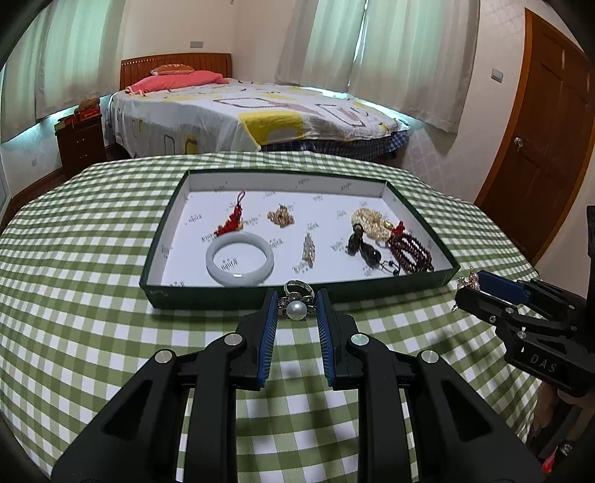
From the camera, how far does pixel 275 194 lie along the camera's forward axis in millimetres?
335

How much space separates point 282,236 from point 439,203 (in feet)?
1.274

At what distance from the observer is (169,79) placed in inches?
53.89

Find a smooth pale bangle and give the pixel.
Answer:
[240, 258]

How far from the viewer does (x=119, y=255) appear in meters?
0.201

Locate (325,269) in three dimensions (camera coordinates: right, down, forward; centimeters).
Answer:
(2.9, 3.1, 23.8)

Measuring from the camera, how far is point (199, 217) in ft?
0.884

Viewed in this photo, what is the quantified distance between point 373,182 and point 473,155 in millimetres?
1484

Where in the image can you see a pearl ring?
(296,301)

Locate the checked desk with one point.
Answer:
(93,297)

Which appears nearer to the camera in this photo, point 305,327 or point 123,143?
point 305,327

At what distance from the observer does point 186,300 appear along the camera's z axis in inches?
6.44

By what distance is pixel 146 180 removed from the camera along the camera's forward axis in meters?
0.326

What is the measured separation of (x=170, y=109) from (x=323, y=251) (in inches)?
30.79

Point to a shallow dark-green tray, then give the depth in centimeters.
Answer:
(169,242), 22.2 centimeters

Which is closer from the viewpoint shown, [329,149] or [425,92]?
[329,149]

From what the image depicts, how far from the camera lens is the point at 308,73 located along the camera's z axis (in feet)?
5.207

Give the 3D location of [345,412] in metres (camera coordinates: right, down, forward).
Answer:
(0.035, 0.126, 0.129)

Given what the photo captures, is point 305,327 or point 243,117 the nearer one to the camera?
point 305,327

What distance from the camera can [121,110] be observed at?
1.033 metres

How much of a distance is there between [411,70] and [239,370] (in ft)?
5.886
